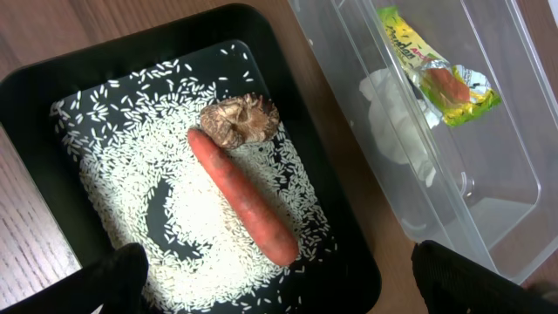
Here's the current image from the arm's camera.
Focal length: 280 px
Q1. If you index the photo as a matrix with rows counted from the top, does the carrot at (x=275, y=241) sit in an earlier row than the snack wrapper at (x=454, y=86)? Format: JSON
A1. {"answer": "no"}

Q2. If something were placed exactly halfway between the snack wrapper at (x=454, y=86) and the carrot at (x=275, y=241), would it appear to the left of the snack wrapper at (x=454, y=86)? Format: JSON
A2. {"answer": "yes"}

Q3. If the carrot at (x=275, y=241) should be pushed toward the snack wrapper at (x=454, y=86), do the fingers go on its left or right side in the camera image? Format: JSON
A3. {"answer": "left"}

